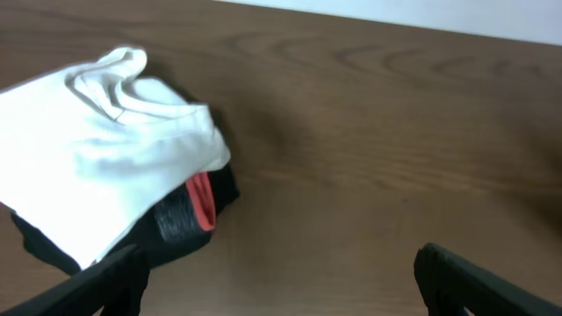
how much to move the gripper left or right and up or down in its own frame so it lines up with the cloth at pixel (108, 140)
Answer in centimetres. 15.8 centimetres to the left, then 2.7 centimetres down.
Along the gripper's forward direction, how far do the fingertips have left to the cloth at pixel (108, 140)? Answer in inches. Around 6.6 inches.
